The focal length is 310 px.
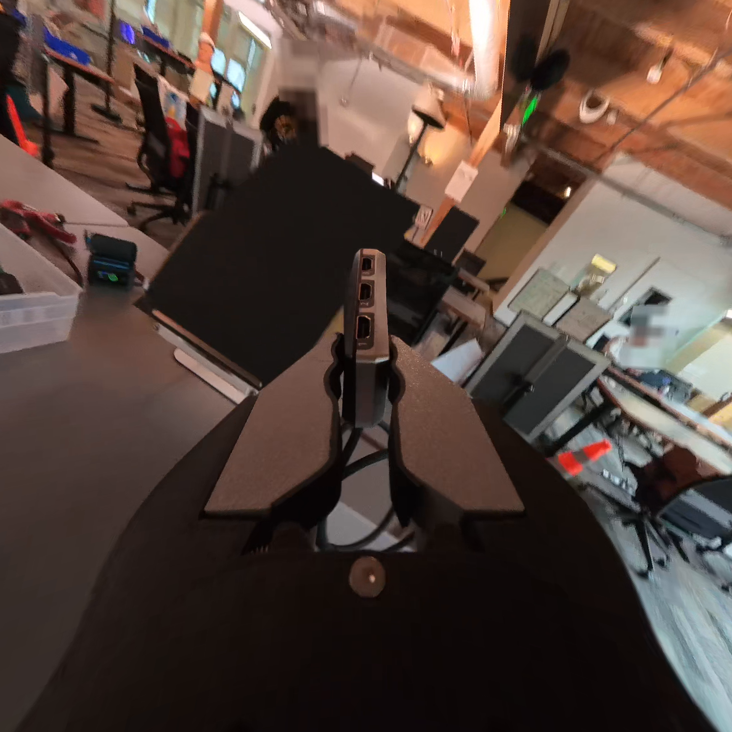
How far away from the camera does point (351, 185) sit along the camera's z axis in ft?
1.896

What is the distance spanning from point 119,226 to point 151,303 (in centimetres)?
57.9

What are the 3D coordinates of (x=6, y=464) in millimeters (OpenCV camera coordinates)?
(-405, 110, 345)

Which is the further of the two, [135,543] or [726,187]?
[726,187]

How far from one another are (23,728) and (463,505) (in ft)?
0.232

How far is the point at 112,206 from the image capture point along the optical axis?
256.5 centimetres

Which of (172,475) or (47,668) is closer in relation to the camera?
(172,475)

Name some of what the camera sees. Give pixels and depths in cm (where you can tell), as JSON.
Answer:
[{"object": "black lead", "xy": [355, 463]}, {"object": "HDMI switch", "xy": [365, 312], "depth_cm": 12.7}]

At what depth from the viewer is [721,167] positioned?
4.163 meters

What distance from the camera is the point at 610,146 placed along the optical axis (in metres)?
4.569

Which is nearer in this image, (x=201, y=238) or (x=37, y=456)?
(x=37, y=456)

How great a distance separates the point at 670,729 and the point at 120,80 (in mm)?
6901

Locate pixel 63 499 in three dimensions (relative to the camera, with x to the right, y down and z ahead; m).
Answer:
(-0.341, 0.150, 0.346)

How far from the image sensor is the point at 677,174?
455.0 centimetres

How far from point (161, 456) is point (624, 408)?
8.890ft

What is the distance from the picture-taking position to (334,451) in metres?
0.076

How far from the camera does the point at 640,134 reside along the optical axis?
4.400 m

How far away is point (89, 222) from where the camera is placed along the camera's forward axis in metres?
0.811
